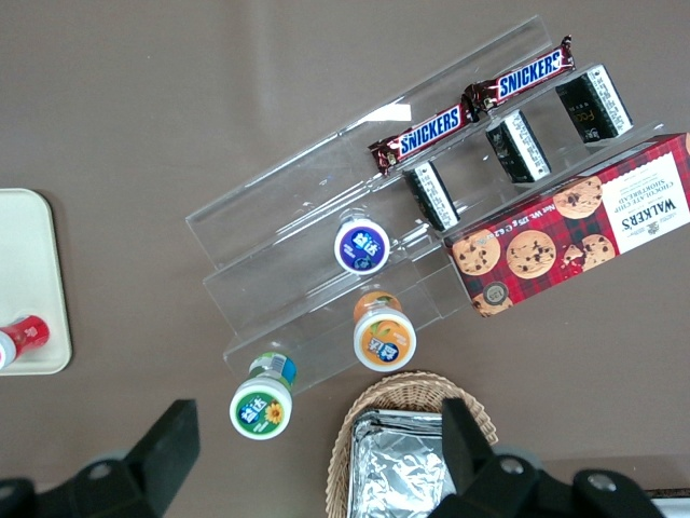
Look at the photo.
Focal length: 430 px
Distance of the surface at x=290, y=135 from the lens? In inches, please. It's about 21.5 inches away.
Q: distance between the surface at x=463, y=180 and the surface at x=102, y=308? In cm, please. The distance is about 51.2 centimeters.
